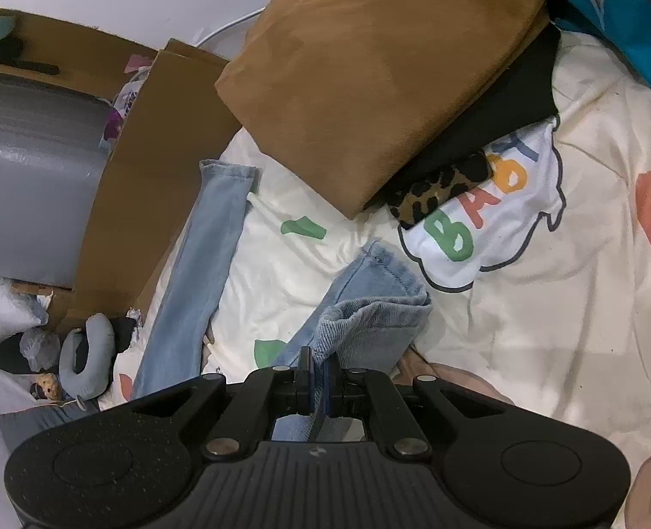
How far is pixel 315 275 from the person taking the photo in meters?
0.339

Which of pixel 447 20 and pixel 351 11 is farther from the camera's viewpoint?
pixel 351 11

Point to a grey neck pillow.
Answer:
(91, 352)

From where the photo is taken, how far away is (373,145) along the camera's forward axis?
22.8cm

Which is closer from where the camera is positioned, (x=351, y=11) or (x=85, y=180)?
(x=351, y=11)

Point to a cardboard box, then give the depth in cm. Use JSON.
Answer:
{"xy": [151, 167], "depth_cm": 49.0}

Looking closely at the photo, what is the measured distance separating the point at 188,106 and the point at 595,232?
0.522 meters

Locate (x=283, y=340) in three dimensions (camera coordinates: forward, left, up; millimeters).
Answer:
(366, 49, -88)

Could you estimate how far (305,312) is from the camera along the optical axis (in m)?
0.344

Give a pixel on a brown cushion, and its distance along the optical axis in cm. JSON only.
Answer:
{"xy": [366, 85], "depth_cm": 22.3}

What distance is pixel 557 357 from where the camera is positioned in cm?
17.0

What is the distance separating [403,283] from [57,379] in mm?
1056

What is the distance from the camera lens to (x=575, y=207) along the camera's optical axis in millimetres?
169

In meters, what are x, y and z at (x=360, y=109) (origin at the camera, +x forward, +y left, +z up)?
(0.227, -0.027, 0.121)

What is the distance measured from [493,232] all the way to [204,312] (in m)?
0.455

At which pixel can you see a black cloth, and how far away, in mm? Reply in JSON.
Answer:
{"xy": [504, 111], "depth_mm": 192}

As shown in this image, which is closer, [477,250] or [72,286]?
[477,250]

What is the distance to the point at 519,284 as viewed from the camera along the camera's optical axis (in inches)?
7.79

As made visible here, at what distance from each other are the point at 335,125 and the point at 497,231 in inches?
5.86

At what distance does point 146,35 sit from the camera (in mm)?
327

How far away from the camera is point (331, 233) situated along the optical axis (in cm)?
32.7
